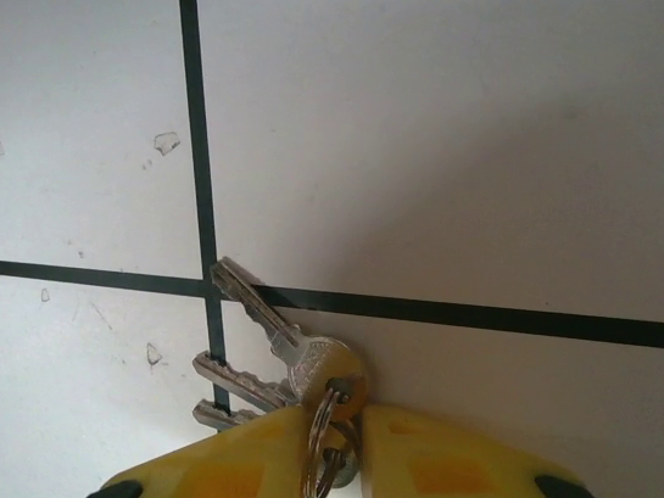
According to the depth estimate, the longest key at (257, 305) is 9.5 centimetres from the camera.
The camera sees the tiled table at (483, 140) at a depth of 7.4 centimetres.
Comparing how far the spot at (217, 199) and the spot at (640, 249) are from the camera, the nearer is the spot at (640, 249).
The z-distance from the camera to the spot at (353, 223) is 8.4 centimetres.
